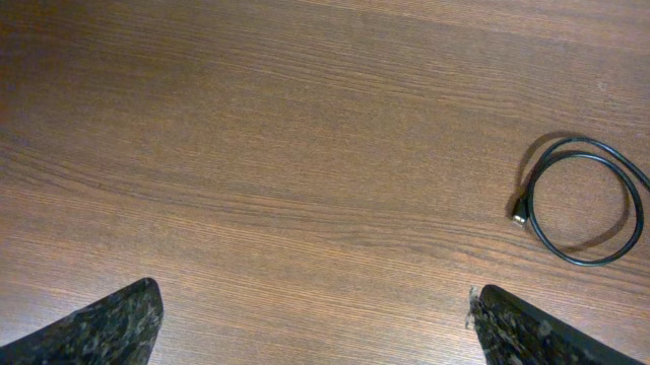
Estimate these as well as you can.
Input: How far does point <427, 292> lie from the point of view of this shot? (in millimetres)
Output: 333 mm.
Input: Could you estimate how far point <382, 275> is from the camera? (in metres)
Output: 0.337 m.
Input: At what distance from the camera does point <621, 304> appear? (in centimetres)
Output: 33.0 cm.
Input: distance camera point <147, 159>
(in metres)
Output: 0.363 m.
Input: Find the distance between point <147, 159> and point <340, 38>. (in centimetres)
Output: 26.3 cm.
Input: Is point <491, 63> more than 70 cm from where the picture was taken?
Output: No.
